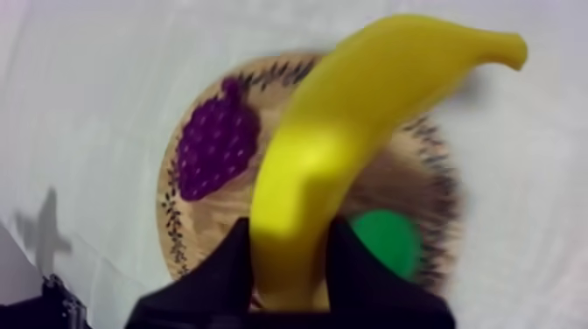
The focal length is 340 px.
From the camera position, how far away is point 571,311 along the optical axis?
239 millimetres

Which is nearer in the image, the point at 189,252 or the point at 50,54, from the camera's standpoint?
the point at 189,252

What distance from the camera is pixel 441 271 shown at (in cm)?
26.9

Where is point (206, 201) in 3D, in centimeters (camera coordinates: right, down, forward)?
(-10.1, 3.7, 34.1)

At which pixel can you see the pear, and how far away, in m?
[387,242], 0.236 m

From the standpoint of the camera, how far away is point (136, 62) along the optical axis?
0.375 metres

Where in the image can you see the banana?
[350,131]

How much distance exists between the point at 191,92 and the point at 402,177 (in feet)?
0.775

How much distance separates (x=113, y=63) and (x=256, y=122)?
241 mm

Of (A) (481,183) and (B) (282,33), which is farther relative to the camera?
(B) (282,33)

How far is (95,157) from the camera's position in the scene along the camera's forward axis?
396 mm

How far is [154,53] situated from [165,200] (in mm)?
177

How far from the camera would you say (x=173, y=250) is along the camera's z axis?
0.345 metres

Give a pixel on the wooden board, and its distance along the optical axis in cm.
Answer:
(175, 229), 34.5 cm

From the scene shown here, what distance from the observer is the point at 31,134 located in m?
0.452

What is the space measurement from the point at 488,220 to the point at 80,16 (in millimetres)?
610

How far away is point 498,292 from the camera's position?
26.4 cm

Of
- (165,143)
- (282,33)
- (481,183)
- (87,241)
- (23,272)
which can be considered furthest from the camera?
(23,272)

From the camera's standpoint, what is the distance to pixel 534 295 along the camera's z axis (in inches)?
9.95

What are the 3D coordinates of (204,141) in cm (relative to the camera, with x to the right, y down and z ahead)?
(-8.5, -2.1, 28.3)
